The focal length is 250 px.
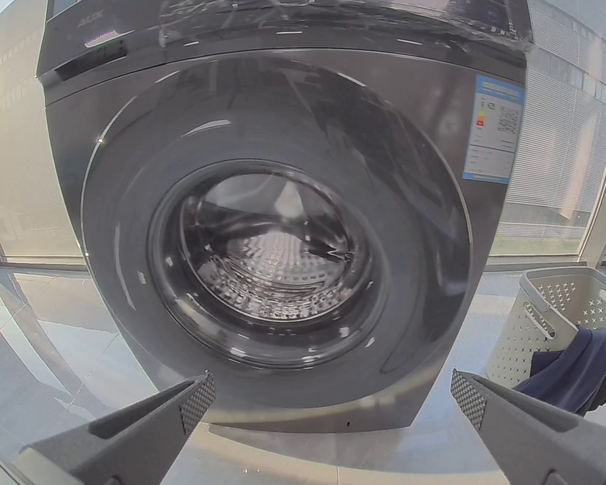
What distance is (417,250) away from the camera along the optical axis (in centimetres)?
24.8

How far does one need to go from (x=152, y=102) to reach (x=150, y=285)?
0.752 ft

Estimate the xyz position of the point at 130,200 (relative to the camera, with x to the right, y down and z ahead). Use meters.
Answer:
(-0.194, -0.047, 0.254)

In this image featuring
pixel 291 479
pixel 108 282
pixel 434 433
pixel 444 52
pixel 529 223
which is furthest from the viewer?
pixel 529 223

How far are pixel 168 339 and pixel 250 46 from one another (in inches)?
15.27

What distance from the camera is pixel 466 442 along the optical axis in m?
0.433

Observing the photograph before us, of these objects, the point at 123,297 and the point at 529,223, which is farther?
the point at 529,223

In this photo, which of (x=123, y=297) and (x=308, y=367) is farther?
(x=308, y=367)

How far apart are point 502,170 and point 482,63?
0.385 feet

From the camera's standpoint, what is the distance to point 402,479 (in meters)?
0.390

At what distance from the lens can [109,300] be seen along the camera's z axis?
308 mm

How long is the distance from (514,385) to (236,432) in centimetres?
72.4

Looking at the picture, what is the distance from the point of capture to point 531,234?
1.091 meters

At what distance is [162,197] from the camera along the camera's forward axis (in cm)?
26.5

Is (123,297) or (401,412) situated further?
(401,412)

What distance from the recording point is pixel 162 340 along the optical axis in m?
0.344

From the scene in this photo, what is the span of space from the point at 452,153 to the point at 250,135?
201 mm

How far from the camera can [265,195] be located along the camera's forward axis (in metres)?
0.268

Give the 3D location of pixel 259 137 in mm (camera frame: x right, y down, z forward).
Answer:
(-42, -99, 230)

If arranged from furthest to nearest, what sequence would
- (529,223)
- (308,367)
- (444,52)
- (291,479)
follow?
1. (529,223)
2. (291,479)
3. (308,367)
4. (444,52)

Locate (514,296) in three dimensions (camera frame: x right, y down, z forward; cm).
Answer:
(97.3, 24.5, 91.7)

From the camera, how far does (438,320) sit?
0.271m

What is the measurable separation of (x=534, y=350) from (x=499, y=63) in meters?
0.598
